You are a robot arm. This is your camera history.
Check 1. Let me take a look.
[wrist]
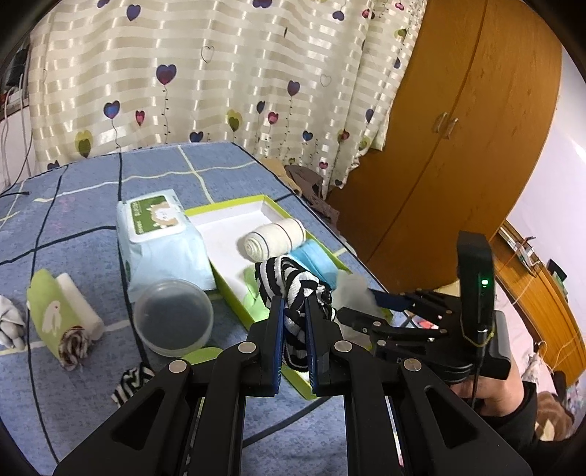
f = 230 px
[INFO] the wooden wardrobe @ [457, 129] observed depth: 61.6 cm
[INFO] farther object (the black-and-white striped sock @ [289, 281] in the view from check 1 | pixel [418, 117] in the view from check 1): pixel [418, 117] in the view from check 1
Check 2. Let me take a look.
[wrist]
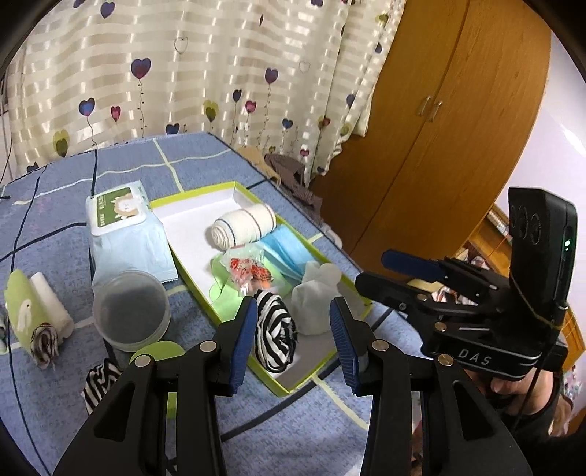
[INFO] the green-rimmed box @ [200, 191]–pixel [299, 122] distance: 71.1 cm
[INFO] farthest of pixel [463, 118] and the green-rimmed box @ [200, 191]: pixel [463, 118]
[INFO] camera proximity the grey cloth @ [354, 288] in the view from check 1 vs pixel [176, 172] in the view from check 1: the grey cloth @ [354, 288] in the view from check 1
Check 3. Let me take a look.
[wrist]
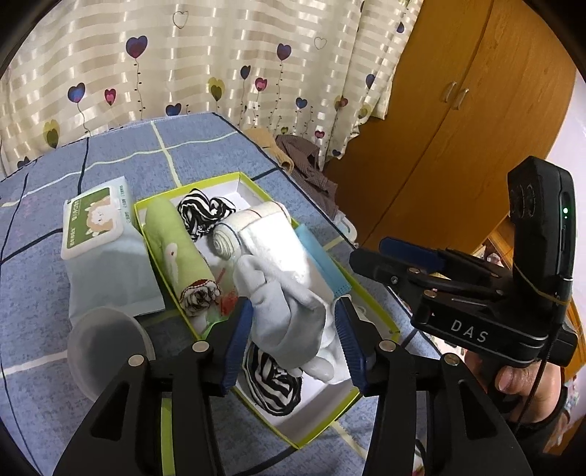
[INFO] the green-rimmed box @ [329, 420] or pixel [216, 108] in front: the green-rimmed box @ [329, 420]
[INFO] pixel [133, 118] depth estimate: 43.0 cm
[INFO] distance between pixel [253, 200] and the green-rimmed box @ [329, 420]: 26.6 cm
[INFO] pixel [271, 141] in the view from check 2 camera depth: 88.7 cm
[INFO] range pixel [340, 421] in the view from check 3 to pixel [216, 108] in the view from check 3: 75.3 cm
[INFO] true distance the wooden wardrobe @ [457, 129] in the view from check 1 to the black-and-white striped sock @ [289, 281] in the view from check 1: 95.2 cm
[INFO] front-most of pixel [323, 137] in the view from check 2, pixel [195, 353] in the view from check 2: pixel [195, 353] in the view from check 2
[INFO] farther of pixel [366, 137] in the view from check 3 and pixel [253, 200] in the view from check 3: pixel [366, 137] in the view from check 3
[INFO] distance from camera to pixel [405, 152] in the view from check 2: 79.2 cm
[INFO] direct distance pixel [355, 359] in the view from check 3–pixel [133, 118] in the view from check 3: 69.9 cm
